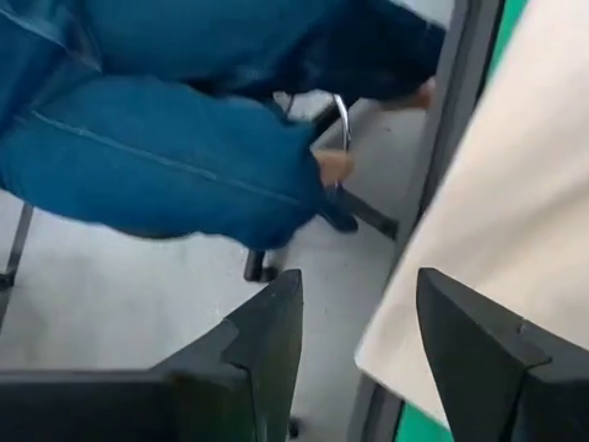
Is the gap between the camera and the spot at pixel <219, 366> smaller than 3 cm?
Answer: no
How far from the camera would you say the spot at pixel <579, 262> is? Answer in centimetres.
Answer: 14.6 cm
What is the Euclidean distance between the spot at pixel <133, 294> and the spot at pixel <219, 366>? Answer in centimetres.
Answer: 138.8 cm
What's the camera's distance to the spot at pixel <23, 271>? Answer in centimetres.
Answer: 161.9 cm
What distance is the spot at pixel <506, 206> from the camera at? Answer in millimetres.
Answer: 158 mm
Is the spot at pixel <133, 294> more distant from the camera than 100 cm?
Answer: yes
